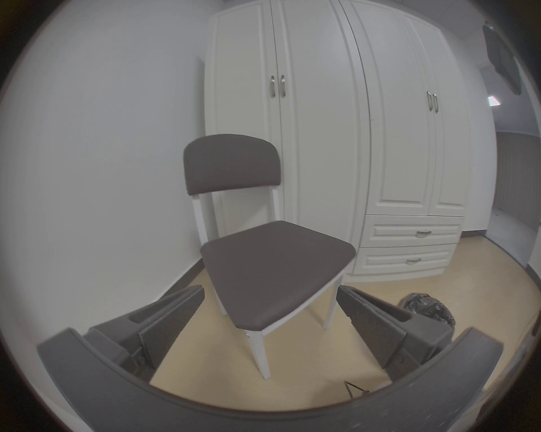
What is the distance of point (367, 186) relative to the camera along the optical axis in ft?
1.933

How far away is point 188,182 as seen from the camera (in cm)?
42.0

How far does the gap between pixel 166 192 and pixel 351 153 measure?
0.931 metres

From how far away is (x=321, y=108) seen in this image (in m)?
0.523

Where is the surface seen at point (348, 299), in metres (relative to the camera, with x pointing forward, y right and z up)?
(0.074, 0.047, -0.050)

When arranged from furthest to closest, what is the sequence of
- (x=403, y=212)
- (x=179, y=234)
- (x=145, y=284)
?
(x=179, y=234) > (x=403, y=212) > (x=145, y=284)

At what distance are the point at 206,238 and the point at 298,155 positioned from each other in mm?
511

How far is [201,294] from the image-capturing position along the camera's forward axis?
3.42 inches

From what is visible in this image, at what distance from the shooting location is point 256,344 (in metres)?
0.234

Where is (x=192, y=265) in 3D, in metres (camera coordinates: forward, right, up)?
(0.870, -0.521, -0.328)

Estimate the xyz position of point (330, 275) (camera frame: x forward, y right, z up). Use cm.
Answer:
(31.2, 14.0, -13.7)

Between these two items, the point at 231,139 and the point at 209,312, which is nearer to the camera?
the point at 231,139

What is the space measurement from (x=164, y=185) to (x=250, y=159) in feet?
1.647

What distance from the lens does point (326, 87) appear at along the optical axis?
48.1cm

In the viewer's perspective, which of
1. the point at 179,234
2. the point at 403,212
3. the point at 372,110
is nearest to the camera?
the point at 372,110

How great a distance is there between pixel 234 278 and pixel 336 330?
573 millimetres

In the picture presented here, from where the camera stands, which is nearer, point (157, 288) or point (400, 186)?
point (400, 186)

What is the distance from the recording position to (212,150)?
0.445 m

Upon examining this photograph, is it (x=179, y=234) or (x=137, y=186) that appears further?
(x=179, y=234)

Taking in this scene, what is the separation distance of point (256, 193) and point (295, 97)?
0.487 metres

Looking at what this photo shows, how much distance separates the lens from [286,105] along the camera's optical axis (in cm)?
54.6

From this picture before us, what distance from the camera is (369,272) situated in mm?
723

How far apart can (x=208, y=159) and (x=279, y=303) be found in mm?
457
